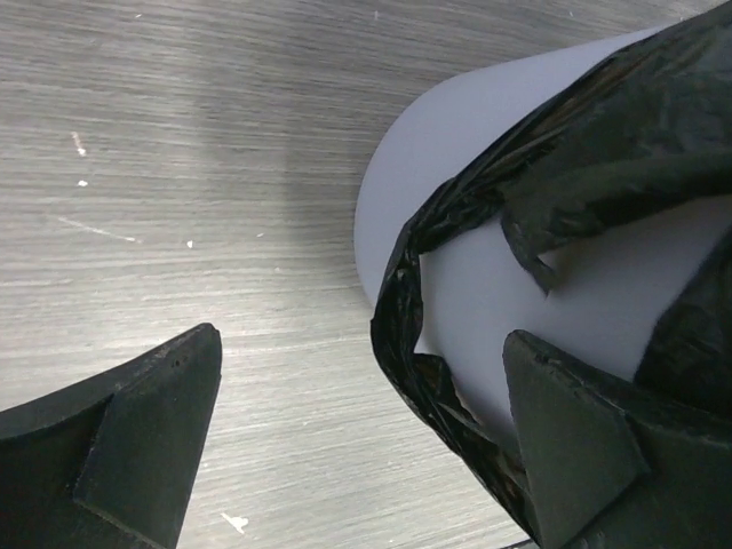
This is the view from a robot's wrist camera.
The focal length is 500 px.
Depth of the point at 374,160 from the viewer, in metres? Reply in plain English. The estimated depth of the point at 374,160 from the camera is 0.274 metres.
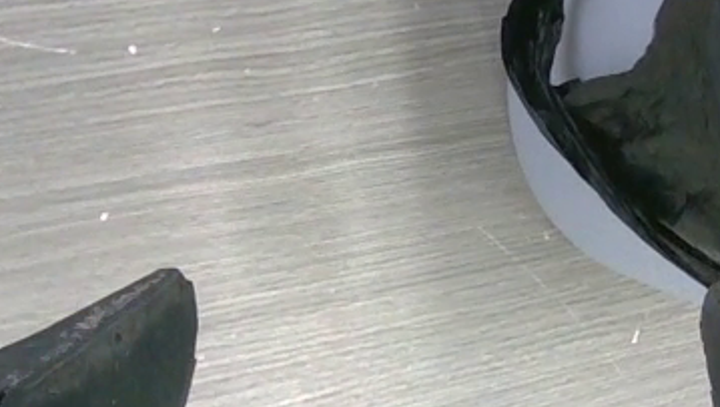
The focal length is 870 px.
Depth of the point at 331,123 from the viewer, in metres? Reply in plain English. The estimated depth of the point at 331,123 from the camera is 0.404 metres.
